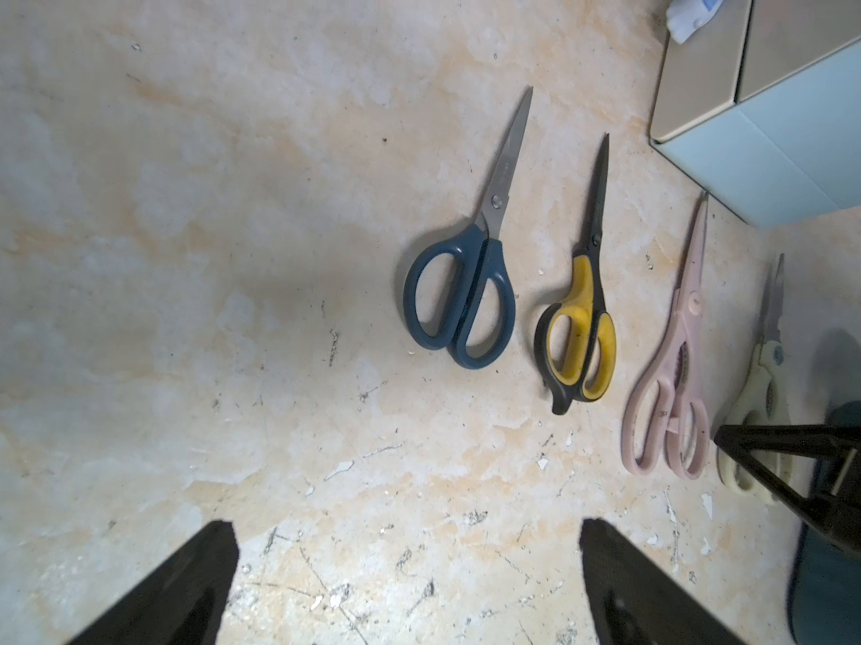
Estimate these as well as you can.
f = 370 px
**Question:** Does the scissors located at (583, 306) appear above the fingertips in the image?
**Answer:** yes

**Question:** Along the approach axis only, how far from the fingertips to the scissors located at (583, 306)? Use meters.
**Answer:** 0.139

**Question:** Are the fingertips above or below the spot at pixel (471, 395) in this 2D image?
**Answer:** below

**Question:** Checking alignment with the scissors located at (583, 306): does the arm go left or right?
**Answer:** right

